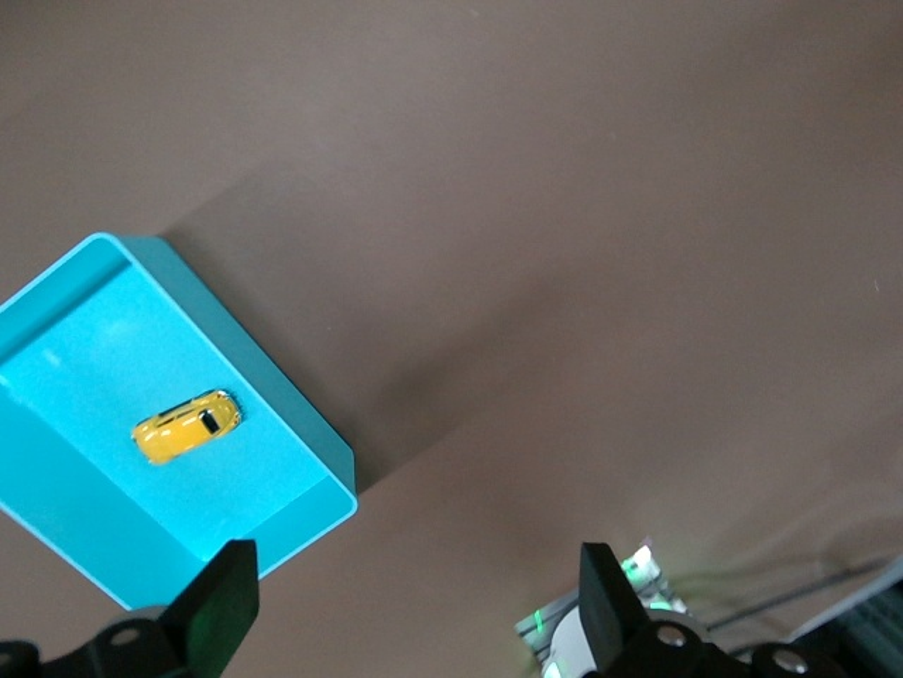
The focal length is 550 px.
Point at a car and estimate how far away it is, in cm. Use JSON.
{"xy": [185, 424], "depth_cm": 53.7}
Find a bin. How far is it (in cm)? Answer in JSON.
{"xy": [305, 411], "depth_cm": 54.7}
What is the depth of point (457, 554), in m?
0.652
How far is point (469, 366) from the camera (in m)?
0.584
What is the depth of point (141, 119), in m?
0.481
